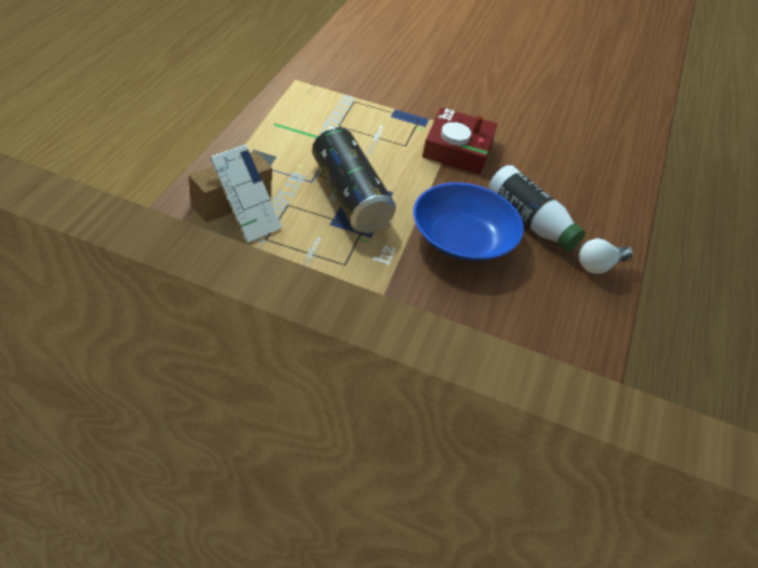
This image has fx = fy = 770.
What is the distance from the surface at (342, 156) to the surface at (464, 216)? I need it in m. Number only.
0.156

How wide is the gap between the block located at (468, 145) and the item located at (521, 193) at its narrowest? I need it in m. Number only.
0.037

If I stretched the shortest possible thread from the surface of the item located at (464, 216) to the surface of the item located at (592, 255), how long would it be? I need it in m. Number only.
0.068

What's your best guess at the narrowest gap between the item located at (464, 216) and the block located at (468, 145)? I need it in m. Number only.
0.062

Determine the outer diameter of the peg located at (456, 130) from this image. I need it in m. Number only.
0.035

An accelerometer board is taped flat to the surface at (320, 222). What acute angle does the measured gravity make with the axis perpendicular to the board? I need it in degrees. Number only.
0

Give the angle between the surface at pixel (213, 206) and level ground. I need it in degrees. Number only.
90

